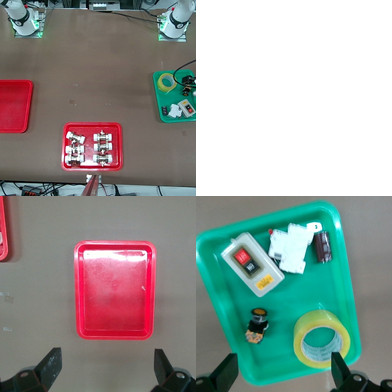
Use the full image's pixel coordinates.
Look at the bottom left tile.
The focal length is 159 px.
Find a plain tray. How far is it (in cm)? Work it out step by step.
Pixel: (115, 290)
Endpoints: (115, 241), (115, 339)
Apparent span = 339 - 241 = 98 px
Actual span ≈ 33.1 cm
Depth = focal length × actual span / apparent span = 159 × 33.1 / 98 = 53.7 cm
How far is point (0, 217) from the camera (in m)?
0.495
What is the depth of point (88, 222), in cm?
52.2
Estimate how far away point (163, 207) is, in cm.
51.3
